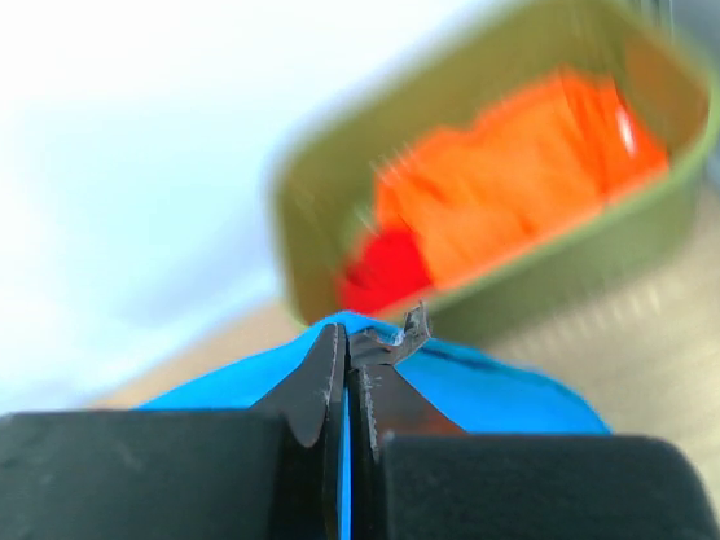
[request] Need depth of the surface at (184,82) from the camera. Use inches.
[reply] Around 19.4 in
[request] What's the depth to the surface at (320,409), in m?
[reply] Around 0.083 m
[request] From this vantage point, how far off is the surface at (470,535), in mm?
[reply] Around 30 mm
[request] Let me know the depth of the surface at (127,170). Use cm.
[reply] Around 55.2 cm
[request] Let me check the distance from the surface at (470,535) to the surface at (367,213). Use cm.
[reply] Around 62.3 cm
